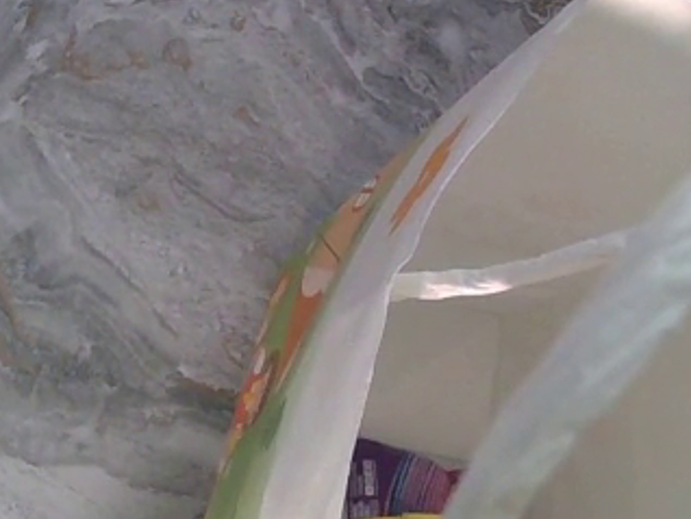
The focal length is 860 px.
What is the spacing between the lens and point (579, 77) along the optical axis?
0.167m

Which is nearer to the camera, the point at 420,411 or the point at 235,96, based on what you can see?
the point at 420,411

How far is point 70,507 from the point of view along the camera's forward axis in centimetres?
34.7

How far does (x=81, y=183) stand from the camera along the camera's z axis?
0.375 m

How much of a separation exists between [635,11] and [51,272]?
0.284 metres

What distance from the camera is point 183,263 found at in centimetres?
38.0

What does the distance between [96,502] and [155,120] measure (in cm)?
16.7

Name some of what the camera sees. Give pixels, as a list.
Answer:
- cord handle [657, 263]

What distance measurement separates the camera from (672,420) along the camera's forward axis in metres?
0.263

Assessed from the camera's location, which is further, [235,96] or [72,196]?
[235,96]

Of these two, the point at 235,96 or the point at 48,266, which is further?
the point at 235,96

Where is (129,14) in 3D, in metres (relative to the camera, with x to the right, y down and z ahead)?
(-0.100, -0.114, 0.397)

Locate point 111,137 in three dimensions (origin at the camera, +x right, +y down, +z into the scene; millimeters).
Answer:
(-103, -54, 383)

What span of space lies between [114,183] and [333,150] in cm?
10.3

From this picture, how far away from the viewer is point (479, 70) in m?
0.442

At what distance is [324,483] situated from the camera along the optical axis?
0.117 meters

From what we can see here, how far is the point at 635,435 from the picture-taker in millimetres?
279

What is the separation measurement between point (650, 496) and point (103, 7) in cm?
31.0
